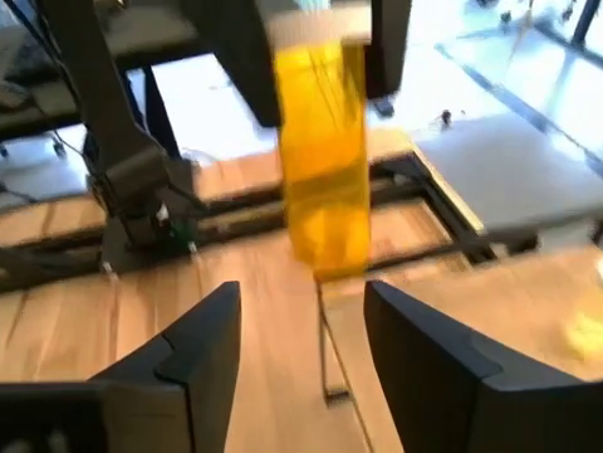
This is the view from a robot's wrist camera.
Query: How far left/right must the TCP travel to sit in line with the orange-yellow medicine bottle near (324,151)?
Result: 0.7cm to the right.
Query: Looking at this photo, what's the depth of the orange-yellow medicine bottle near (324,151)?
Result: Roughly 13.5cm.
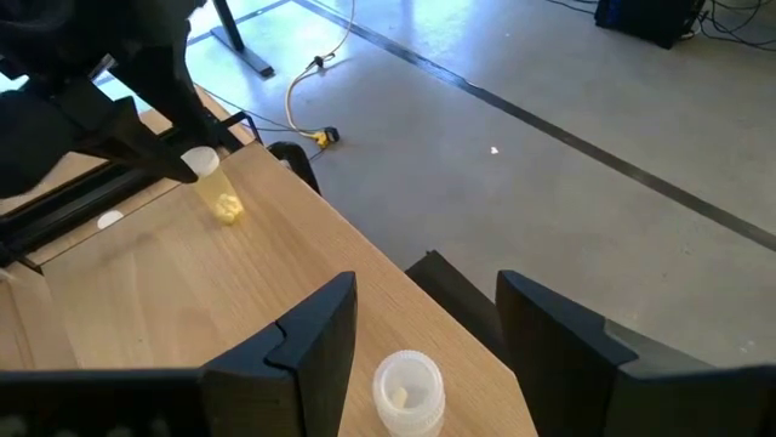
Query: How far left/right must the TCP travel to sit in line with the white bottle near (406,391)?
Result: 0.6cm to the left.
Query: Looking at this photo, what's the depth of the yellow bottle near (218,183)?
Result: Roughly 28.8cm.
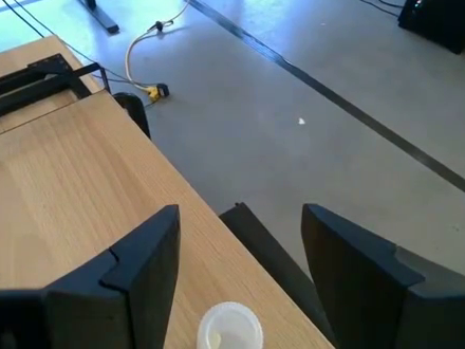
Query: How far left/right must the TCP travel to sit in line with the white-capped bottle near (228,326)?
Result: 0.3cm to the left.
Query: Looking at this photo, what's the depth of the white-capped bottle near (228,326)?
Result: Roughly 16.8cm.
